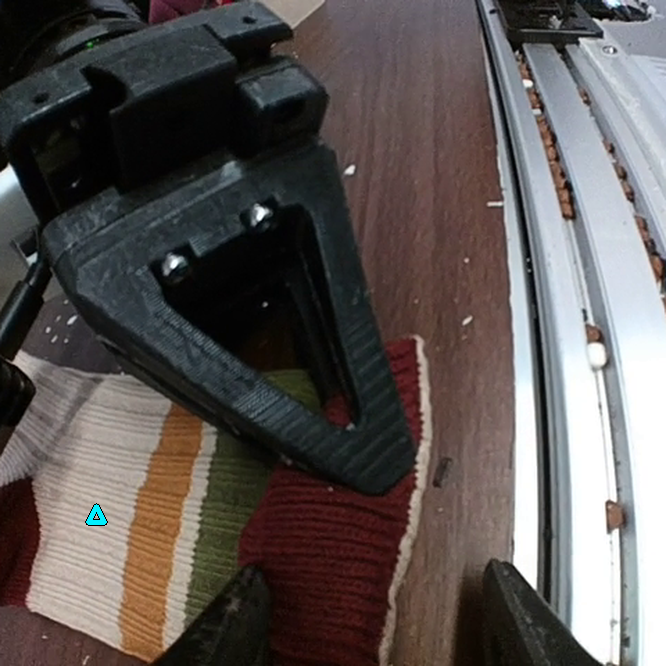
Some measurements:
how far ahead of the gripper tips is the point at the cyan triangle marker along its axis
2.3 cm.
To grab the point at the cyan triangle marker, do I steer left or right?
Left.
